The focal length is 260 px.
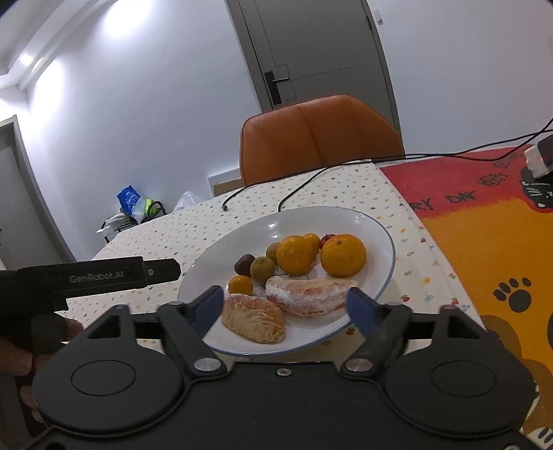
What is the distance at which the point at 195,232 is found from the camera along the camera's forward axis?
0.46 m

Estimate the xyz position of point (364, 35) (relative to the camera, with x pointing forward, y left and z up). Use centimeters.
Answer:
(128.5, -52.8, 127.2)

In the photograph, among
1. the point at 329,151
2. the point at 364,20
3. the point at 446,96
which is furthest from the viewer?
the point at 364,20

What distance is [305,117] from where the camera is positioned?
71.5 centimetres

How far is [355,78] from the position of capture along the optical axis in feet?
4.74

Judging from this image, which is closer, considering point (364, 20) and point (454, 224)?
point (454, 224)

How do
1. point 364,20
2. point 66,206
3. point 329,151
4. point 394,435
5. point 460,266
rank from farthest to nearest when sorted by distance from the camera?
point 66,206 → point 364,20 → point 329,151 → point 460,266 → point 394,435

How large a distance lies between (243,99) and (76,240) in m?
2.38

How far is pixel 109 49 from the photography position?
133.2cm

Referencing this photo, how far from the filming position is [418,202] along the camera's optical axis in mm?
337

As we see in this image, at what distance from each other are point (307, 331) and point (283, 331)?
0.77 inches

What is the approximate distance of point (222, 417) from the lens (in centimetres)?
3.9

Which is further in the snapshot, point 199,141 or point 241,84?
point 199,141

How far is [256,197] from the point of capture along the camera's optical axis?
520 millimetres

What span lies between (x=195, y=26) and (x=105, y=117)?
1.04 m

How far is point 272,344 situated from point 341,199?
277 mm

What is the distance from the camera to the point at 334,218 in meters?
0.29

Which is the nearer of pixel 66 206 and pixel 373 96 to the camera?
pixel 373 96

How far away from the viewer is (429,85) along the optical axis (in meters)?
0.97

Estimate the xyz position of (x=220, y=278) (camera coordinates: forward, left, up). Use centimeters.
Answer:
(27.8, 7.1, -5.5)

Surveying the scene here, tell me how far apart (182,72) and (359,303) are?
192.0cm

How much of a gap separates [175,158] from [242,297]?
183.8 centimetres

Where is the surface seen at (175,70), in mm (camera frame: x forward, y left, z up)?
(1461, 772, 1124)
